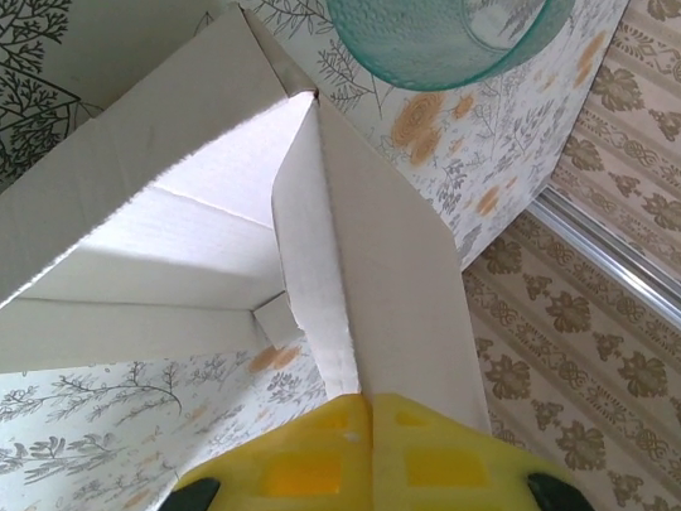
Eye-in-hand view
* **camera proximity the surface at (6,490) vs the surface at (367,433):** the surface at (367,433)
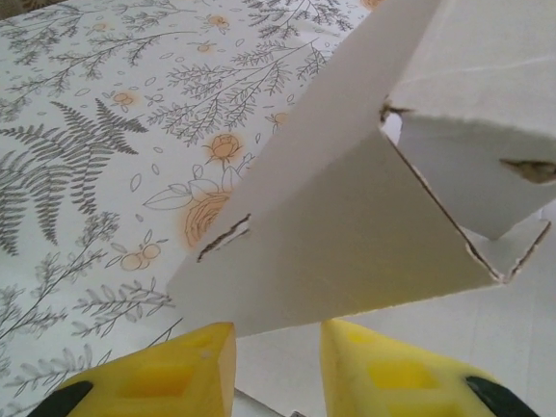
* **camera proximity the surface at (66,64) vs the paper box seen at (346,231):** the paper box seen at (346,231)
